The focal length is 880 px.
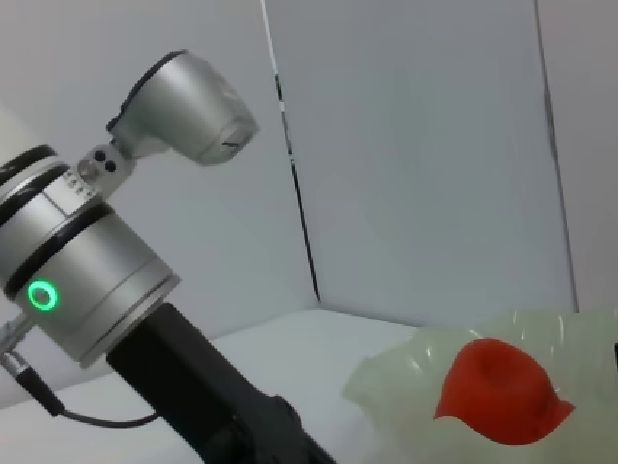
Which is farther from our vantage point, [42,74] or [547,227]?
[42,74]

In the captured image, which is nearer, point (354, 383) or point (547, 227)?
point (354, 383)

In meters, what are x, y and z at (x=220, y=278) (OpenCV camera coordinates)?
(-0.094, 0.050, 0.946)

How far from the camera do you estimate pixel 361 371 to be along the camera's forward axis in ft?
1.877

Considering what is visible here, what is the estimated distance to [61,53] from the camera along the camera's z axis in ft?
2.778

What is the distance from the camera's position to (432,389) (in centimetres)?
58.0

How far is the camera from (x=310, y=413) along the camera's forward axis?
0.672m

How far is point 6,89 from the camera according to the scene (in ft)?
2.712

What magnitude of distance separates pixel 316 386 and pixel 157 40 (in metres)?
0.388

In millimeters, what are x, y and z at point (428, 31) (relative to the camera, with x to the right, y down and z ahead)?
(100, -169, 734)

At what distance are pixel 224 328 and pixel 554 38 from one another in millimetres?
488

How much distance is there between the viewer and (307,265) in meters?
0.993

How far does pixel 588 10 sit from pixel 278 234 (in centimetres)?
46.8

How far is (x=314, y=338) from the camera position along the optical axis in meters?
0.882

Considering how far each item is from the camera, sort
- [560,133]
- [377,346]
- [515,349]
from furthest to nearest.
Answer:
1. [377,346]
2. [560,133]
3. [515,349]

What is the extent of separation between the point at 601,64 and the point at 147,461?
0.422 metres

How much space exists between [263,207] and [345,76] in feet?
0.610

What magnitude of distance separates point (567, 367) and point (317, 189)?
1.355ft

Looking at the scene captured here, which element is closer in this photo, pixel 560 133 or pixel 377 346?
pixel 560 133

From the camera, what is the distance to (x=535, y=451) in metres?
0.443

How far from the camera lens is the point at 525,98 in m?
0.659

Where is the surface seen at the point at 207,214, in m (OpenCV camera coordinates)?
(-0.106, -0.018, 0.931)

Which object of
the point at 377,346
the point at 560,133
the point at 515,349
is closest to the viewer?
the point at 515,349
